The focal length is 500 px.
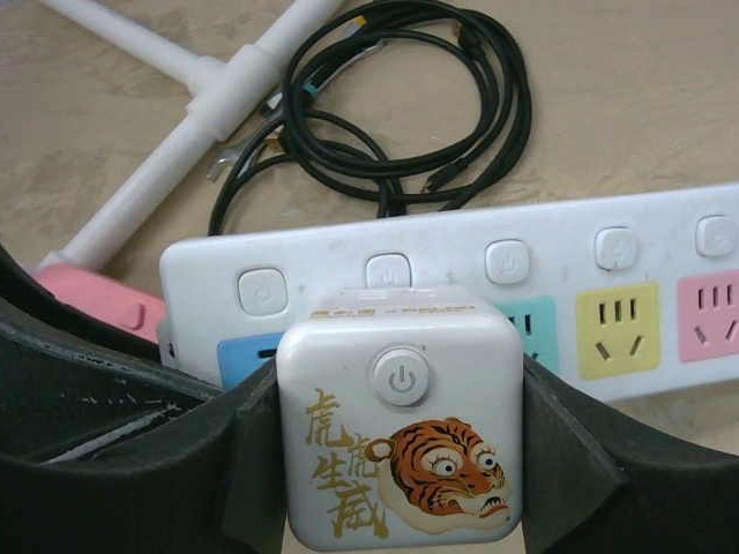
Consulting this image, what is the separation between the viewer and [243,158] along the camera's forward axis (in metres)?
0.338

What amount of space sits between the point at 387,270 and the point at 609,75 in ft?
0.800

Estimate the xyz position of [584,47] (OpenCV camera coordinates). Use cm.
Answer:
(14.5, -15.4, 32.6)

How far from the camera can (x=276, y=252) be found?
0.167 metres

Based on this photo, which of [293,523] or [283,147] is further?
[283,147]

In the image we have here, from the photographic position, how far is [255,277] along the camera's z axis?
16.7cm

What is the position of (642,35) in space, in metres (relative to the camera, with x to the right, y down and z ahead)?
(0.181, -0.160, 0.317)

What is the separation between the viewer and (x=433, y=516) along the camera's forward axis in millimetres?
108

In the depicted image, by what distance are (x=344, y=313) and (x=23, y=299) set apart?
0.398ft

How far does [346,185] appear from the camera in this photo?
0.316 m

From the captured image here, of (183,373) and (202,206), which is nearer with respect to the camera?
(183,373)

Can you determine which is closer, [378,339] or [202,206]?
[378,339]

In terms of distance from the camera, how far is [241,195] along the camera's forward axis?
35.4 cm

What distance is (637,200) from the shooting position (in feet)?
0.560

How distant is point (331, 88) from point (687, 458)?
0.351 m

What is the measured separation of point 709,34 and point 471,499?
0.345 meters

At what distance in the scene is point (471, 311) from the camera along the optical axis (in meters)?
0.119

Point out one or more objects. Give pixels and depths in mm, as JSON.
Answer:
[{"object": "white cube plug", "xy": [398, 433], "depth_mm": 110}]
